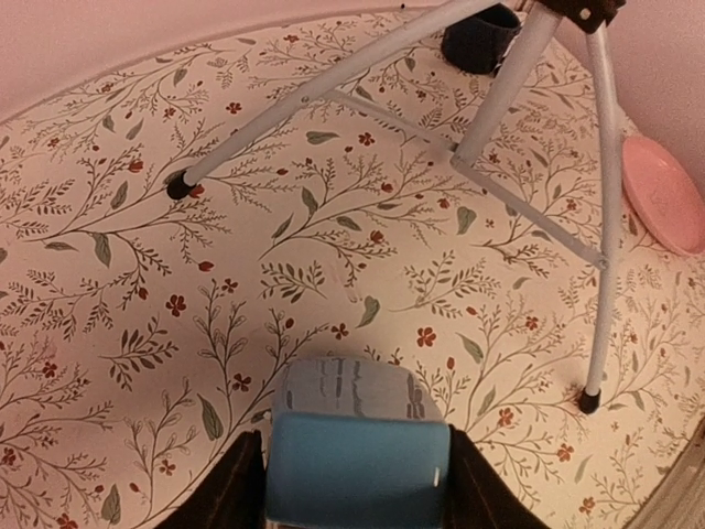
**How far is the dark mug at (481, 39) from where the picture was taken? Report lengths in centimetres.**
38.6 cm

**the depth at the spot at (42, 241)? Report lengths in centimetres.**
27.0 cm

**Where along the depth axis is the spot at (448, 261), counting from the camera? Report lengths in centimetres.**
32.0 cm

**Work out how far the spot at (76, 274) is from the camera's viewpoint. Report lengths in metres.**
0.265 m

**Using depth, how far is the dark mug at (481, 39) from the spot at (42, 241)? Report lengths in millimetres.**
528 mm

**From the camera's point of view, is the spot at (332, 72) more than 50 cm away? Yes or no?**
no

